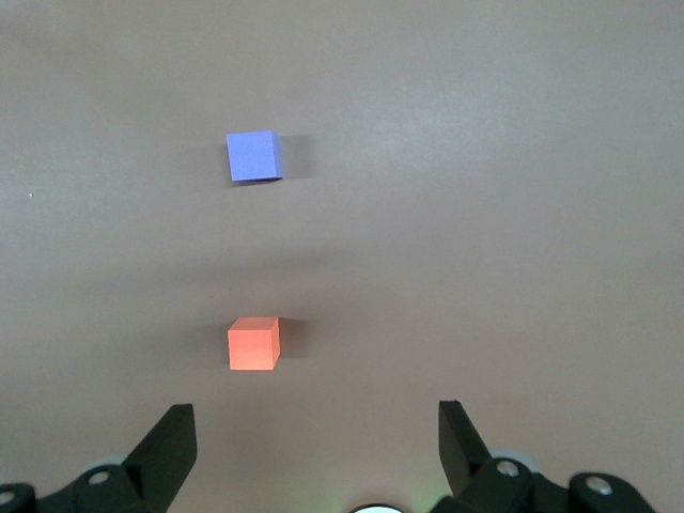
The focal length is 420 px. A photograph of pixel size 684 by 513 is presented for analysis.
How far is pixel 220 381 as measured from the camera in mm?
657

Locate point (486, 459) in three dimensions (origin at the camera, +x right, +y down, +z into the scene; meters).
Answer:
(0.039, 0.056, 0.114)

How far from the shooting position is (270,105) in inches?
22.74

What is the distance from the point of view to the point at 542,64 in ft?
1.832

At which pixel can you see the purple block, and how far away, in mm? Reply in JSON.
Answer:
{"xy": [253, 157], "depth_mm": 534}

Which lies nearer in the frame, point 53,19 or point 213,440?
point 53,19

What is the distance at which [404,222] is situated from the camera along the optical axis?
0.604m

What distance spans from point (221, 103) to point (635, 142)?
58.3cm

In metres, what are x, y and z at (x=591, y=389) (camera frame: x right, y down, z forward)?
(0.388, 0.206, 0.644)

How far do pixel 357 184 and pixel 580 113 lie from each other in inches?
12.78

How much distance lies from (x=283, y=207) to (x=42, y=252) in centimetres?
37.9

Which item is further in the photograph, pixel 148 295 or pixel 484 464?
pixel 148 295

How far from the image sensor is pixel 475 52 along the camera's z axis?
558mm

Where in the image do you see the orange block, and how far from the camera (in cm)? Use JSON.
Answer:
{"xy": [253, 344], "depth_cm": 58.3}

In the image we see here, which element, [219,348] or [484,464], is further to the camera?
[219,348]

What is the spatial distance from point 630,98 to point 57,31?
0.795 meters

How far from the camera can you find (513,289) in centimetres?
61.7

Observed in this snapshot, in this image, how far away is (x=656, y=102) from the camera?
0.564 m

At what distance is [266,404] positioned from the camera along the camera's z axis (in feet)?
2.175
